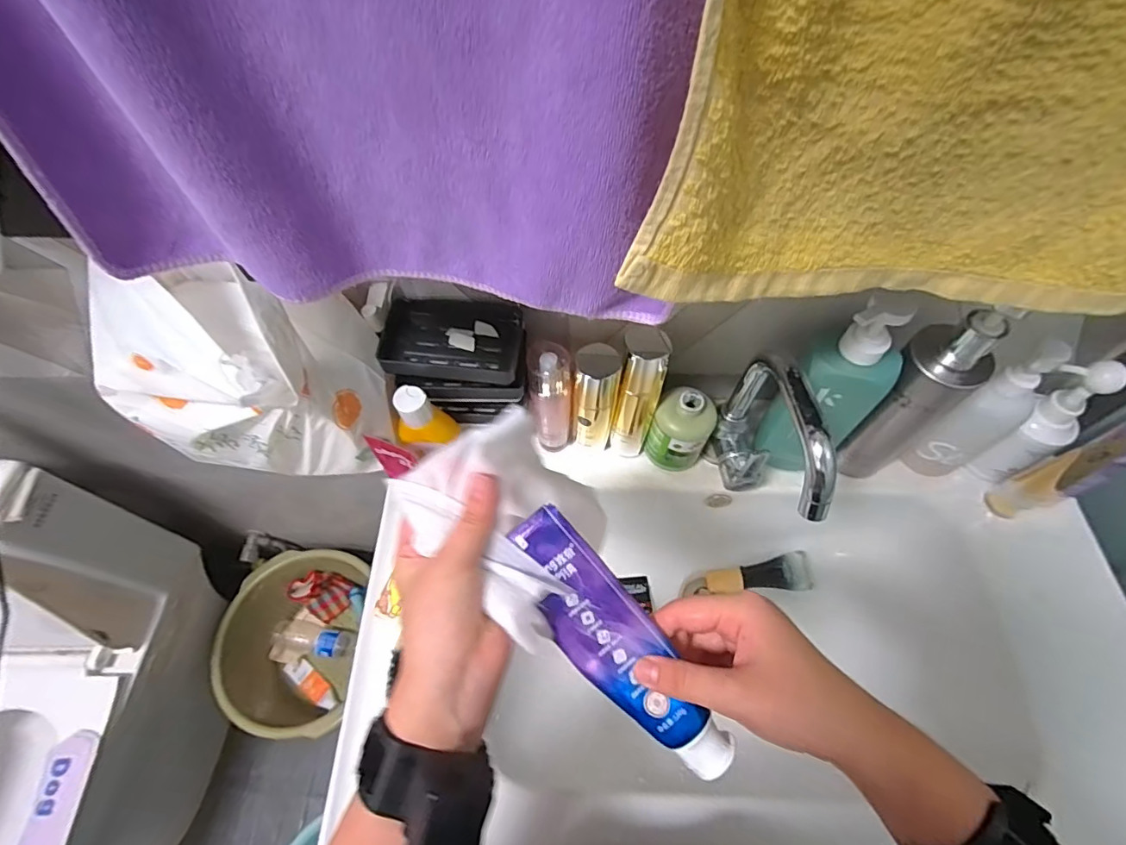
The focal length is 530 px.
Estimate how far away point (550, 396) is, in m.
0.571
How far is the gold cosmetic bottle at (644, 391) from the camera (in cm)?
58.7
